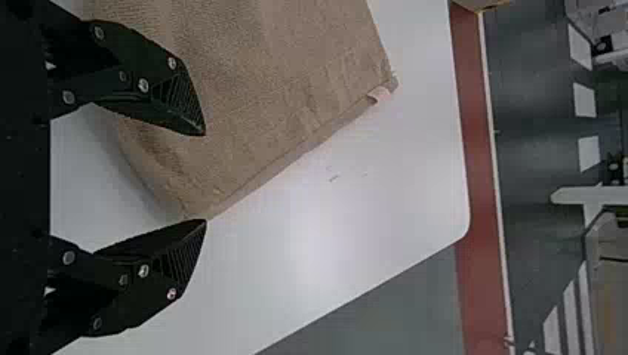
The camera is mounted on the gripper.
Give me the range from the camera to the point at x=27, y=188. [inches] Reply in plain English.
The distance between the lens and the point at x=27, y=188 is 3.9 in.
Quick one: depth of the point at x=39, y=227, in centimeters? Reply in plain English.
The range from the camera to the point at x=39, y=227 is 9.9 cm.
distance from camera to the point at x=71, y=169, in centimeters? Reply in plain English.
Along the camera's viewing axis, the point at x=71, y=169 is 20.5 cm out.
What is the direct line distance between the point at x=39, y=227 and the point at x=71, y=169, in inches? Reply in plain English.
The real-world distance between the point at x=39, y=227 and the point at x=71, y=169 is approximately 5.1 in.
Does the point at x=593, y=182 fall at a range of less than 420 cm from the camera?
No
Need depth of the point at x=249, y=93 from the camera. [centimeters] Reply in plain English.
From the lens, the point at x=249, y=93 is about 28.9 cm away.
